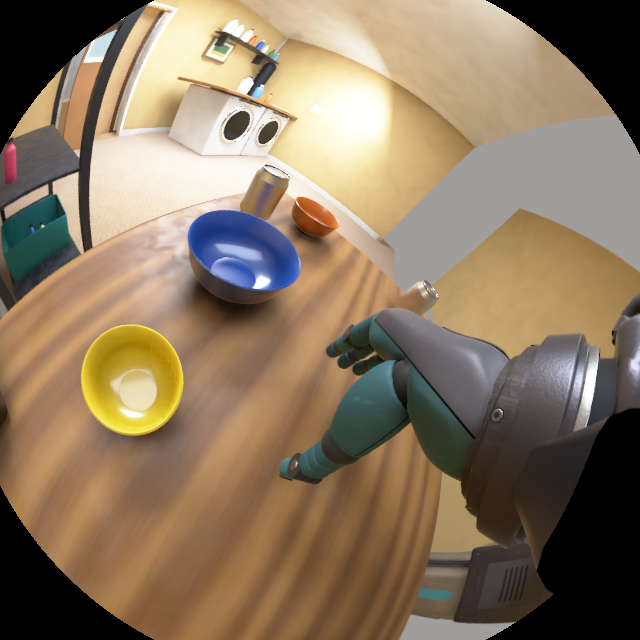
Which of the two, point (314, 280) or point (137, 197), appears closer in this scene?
point (314, 280)

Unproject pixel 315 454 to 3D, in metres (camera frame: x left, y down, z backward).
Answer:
(0.002, 0.068, -0.096)

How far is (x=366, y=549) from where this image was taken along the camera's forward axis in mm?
134

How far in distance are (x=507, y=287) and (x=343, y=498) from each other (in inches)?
125.40

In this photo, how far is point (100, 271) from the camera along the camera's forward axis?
5.44 inches

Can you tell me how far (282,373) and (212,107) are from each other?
11.265ft

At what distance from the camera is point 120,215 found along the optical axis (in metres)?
0.988

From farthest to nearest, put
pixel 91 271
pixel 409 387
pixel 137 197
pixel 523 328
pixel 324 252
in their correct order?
pixel 523 328 → pixel 137 197 → pixel 324 252 → pixel 91 271 → pixel 409 387

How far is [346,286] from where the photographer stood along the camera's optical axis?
389mm

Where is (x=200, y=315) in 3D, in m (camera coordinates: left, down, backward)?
(0.119, -0.004, -0.194)

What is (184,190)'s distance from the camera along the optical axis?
5.050ft

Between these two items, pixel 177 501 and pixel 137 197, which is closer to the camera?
pixel 177 501

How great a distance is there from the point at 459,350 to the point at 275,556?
20.6 centimetres

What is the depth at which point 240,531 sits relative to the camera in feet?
0.338

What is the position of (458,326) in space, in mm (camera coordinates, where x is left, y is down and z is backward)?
(-1953, 92, -2636)

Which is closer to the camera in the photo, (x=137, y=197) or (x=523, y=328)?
(x=137, y=197)

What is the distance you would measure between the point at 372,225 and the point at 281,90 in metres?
3.407

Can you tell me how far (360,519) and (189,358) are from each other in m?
0.236

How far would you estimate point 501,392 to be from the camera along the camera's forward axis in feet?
0.124

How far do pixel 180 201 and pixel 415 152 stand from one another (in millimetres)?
3584

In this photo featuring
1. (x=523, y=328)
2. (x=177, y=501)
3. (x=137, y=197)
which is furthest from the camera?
(x=523, y=328)

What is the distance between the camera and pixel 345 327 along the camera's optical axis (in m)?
0.319

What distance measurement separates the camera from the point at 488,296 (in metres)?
2.376
